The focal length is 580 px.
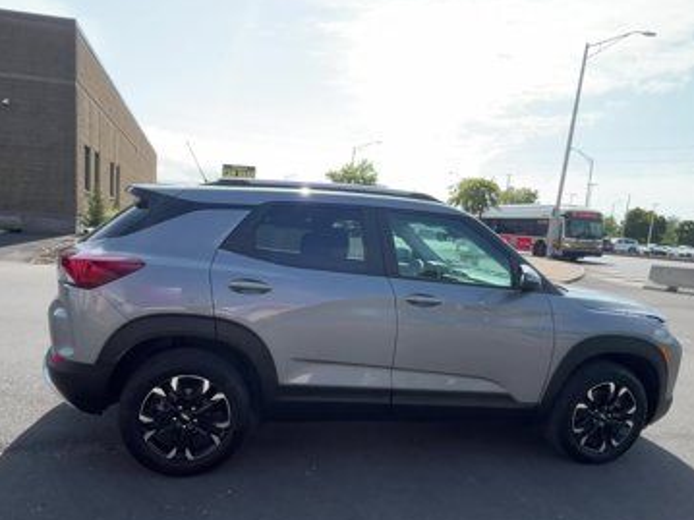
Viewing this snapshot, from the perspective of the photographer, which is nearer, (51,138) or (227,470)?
(227,470)

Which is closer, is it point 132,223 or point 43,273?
point 132,223

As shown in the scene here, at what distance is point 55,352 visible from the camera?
3551mm

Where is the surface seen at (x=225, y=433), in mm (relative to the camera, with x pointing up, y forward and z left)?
(-1110, 3549, 779)

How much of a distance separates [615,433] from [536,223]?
32.5 m

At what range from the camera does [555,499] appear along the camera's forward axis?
12.2 feet

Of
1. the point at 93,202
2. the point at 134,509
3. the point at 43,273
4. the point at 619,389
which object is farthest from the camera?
the point at 93,202

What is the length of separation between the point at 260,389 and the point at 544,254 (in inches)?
1295

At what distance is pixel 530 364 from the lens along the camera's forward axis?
13.4 ft

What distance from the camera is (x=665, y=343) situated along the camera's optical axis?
4447mm

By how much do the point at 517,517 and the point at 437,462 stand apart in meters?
0.77

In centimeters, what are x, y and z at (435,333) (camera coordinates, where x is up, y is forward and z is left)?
(-50, 385, -58)

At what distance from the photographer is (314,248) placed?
382cm

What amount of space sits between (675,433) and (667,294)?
46.2ft

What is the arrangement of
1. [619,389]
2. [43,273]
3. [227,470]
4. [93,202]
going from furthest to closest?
[93,202], [43,273], [619,389], [227,470]

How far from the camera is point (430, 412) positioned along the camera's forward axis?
393 cm

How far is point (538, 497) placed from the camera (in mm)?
3719

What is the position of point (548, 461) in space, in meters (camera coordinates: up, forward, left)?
(-1.51, 4.32, -1.49)

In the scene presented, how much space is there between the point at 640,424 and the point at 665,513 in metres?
0.82

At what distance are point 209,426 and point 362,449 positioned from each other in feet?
4.15

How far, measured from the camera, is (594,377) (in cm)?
424

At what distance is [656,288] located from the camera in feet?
63.5
